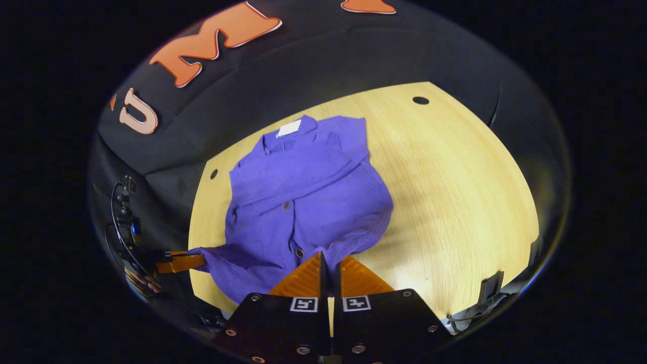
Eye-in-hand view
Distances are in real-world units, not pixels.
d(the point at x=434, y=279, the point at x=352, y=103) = 0.56 m
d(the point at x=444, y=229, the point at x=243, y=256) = 0.40 m
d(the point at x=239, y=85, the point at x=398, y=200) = 0.52 m
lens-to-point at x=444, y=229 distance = 0.21 m
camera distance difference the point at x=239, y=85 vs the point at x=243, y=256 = 0.04 m
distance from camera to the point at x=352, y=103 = 0.46 m
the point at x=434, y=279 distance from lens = 0.18 m
